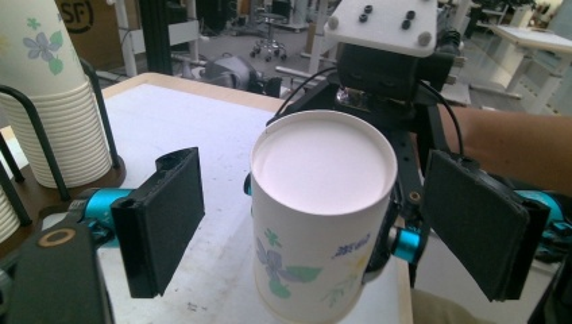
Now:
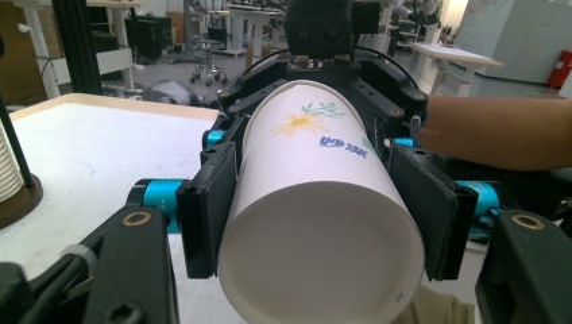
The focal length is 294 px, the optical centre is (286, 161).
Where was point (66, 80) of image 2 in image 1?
[141, 50]
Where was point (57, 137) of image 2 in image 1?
[136, 118]
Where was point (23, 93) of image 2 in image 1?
[106, 60]
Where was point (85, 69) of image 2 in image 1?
[158, 43]
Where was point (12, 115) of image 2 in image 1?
[102, 94]
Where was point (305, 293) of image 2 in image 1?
out of view
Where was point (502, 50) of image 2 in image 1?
out of view
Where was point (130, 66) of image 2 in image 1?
[196, 38]
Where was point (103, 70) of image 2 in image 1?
[172, 42]
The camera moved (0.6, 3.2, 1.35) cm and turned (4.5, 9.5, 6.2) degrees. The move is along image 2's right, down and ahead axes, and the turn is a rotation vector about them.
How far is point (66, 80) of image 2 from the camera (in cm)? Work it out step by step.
Same point in image 1: (141, 50)
Lens distortion: small
With the camera's turn undone = (141, 50) rotated by (-4.5, -9.5, -6.2) degrees = (68, 86)
Parallax in y = 86 − 80 = 6 px, too small to triangulate
Estimated depth ≈ 188.7 cm
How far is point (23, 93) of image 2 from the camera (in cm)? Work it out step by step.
Same point in image 1: (106, 60)
Lens distortion: small
With the camera's turn undone = (106, 60) rotated by (-4.5, -9.5, -6.2) degrees = (26, 99)
Parallax in y = 99 − 93 = 6 px, too small to triangulate
Estimated depth ≈ 207.2 cm
